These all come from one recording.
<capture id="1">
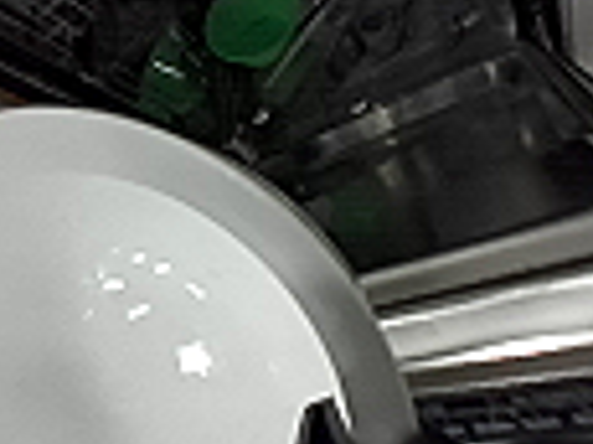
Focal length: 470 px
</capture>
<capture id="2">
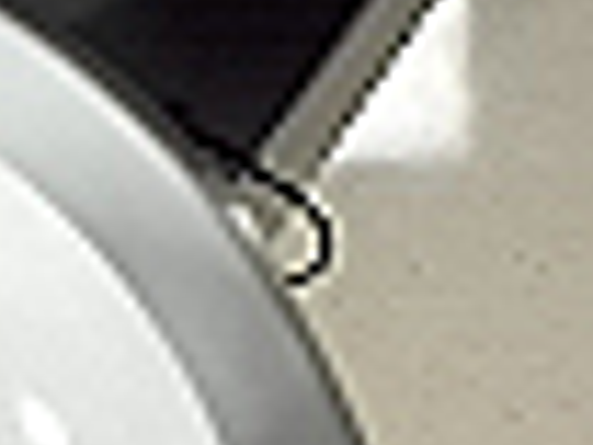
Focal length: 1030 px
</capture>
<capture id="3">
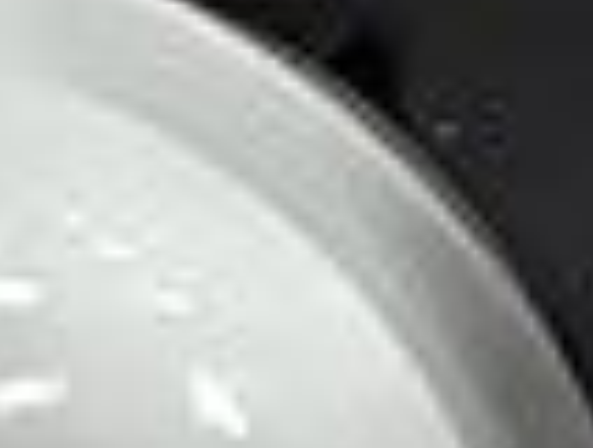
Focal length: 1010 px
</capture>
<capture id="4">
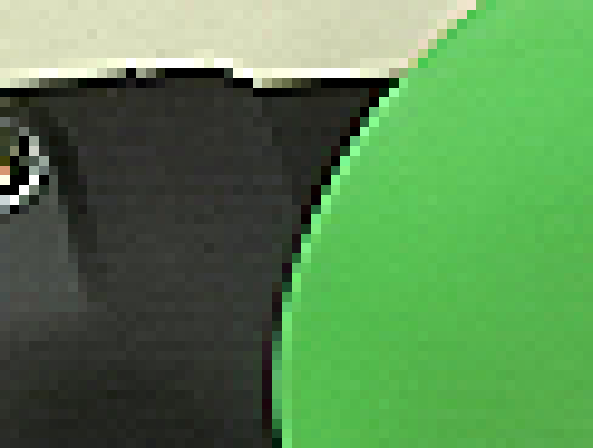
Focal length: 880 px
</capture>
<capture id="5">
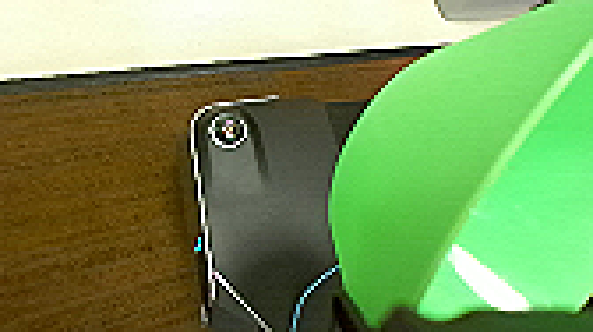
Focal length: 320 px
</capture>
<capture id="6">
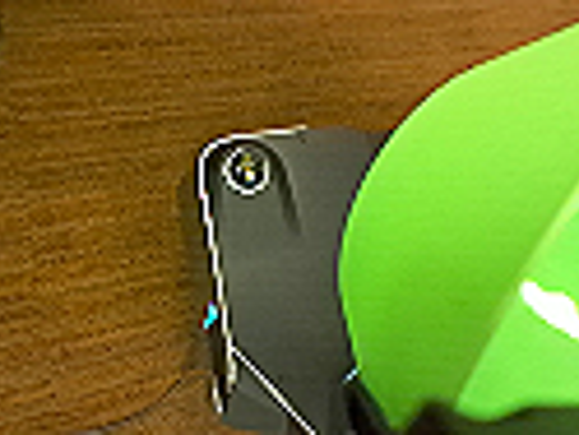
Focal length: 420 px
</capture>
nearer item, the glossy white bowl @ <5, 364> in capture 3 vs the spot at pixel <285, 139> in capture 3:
The spot at pixel <285, 139> in capture 3.
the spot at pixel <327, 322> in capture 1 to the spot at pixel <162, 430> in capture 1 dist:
0.081m.
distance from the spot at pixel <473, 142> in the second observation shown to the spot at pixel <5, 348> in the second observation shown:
0.599m.
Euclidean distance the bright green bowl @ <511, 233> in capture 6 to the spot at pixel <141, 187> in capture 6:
0.710m.
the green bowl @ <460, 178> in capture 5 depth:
0.108m.
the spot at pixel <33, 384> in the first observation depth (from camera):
0.174m.
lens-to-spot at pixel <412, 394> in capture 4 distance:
0.137m.
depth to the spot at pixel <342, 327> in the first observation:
0.127m.
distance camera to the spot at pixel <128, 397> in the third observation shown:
0.163m.
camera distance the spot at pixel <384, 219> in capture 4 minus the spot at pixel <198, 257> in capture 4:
-0.338m.
